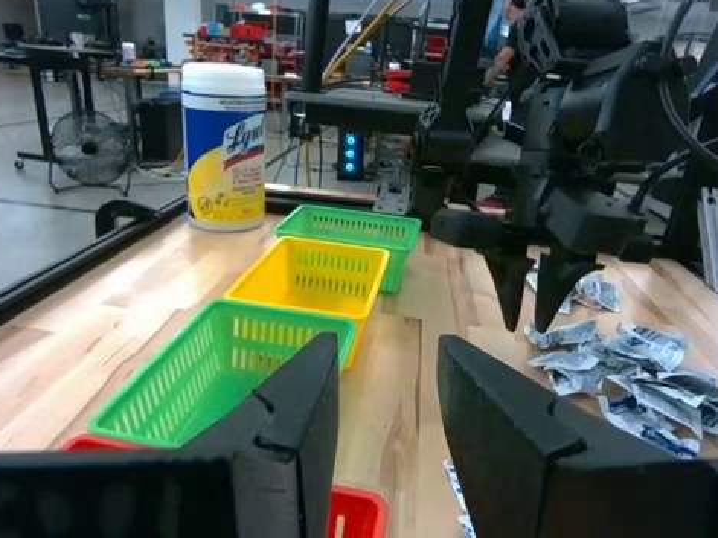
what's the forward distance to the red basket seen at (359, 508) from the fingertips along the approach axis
7.0cm
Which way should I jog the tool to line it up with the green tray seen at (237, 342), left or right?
left
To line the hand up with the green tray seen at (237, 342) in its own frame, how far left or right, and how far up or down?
9.6cm left, then 12.8cm down
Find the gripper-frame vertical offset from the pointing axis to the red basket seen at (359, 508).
11.7cm down
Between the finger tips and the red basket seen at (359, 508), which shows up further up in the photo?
the finger tips
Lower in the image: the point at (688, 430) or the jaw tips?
the point at (688, 430)
